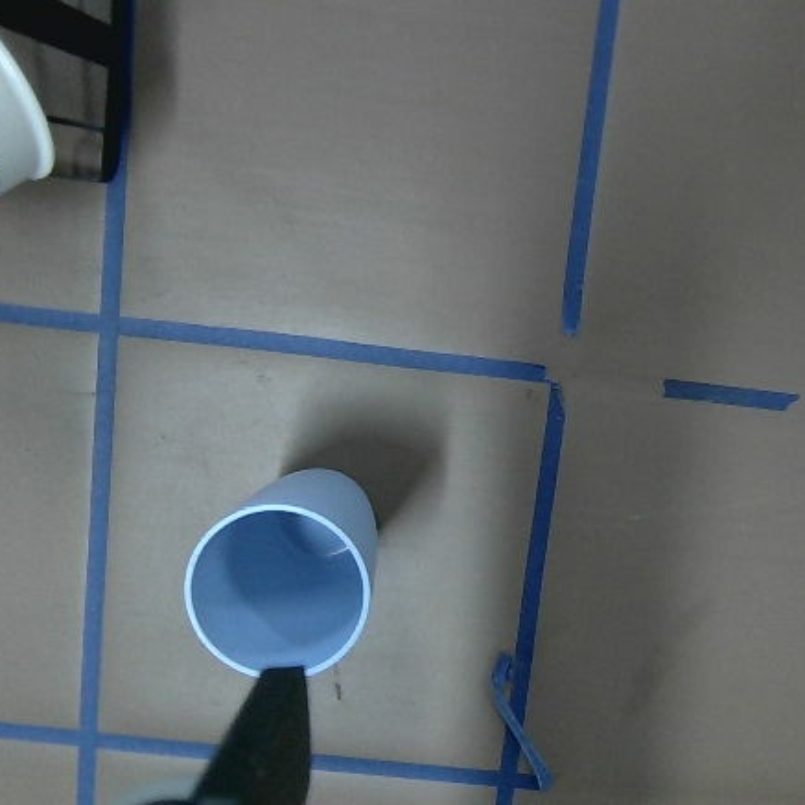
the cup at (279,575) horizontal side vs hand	left
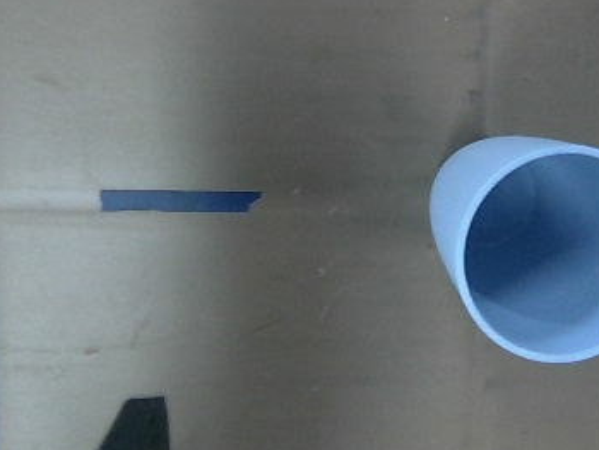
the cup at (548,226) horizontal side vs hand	right
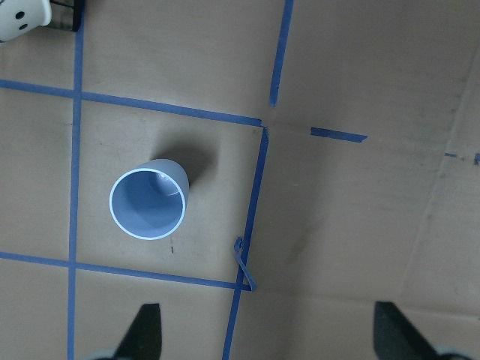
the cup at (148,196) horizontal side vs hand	left
